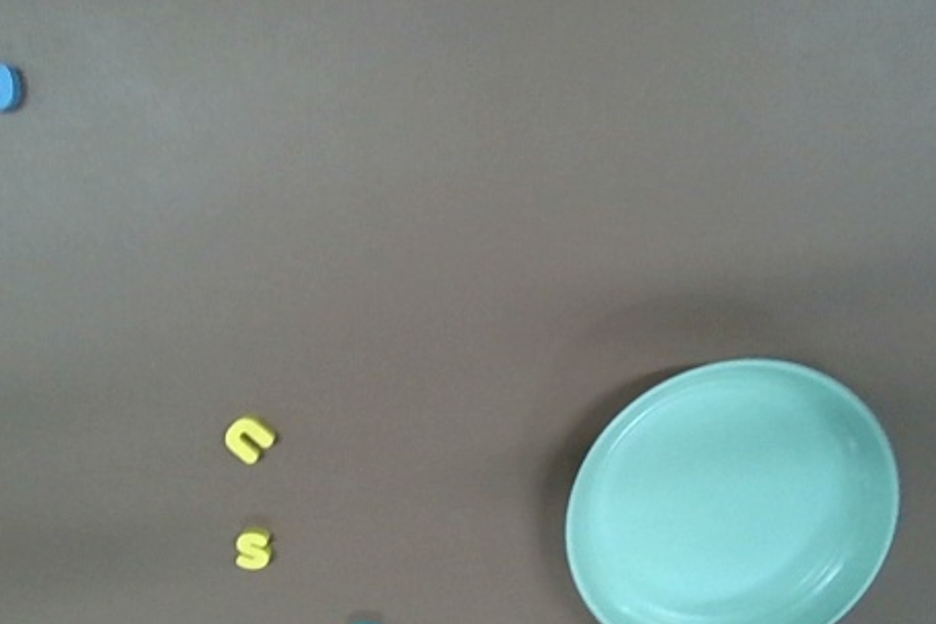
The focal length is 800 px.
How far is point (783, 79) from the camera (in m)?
0.42
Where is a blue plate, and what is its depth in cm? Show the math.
Position in the image: (731, 526)
Edges: (567, 513), (898, 513)
Apparent size = 898 − 567 = 331 px
Real size ≈ 19.6 cm
Distance = focal length × real size / apparent size = 800 × 19.6 / 331 = 47.4 cm
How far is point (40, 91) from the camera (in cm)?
41.3
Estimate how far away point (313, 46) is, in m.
0.41
